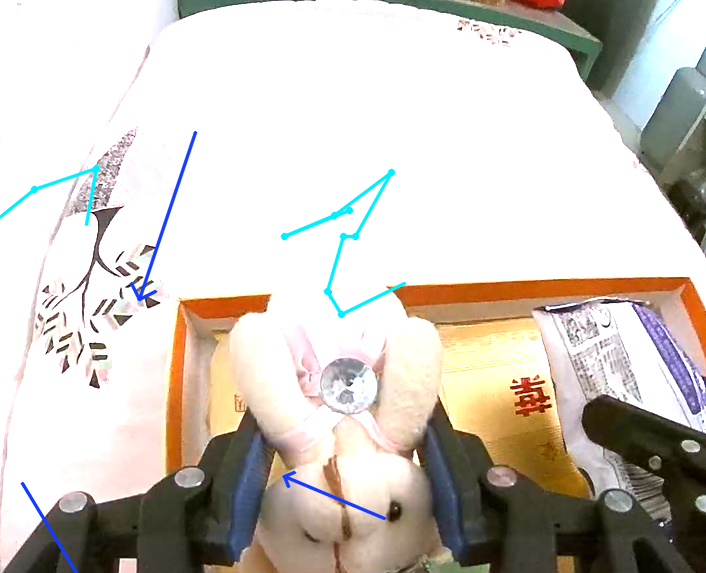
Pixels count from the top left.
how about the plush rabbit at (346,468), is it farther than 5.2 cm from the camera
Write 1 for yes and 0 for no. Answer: 1
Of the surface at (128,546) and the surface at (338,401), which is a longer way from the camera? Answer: the surface at (338,401)
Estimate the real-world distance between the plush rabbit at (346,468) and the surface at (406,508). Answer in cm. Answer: about 2 cm
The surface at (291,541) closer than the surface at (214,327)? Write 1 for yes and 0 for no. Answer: 1
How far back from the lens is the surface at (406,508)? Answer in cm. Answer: about 8 cm
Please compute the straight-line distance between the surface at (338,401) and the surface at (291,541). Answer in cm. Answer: about 4 cm
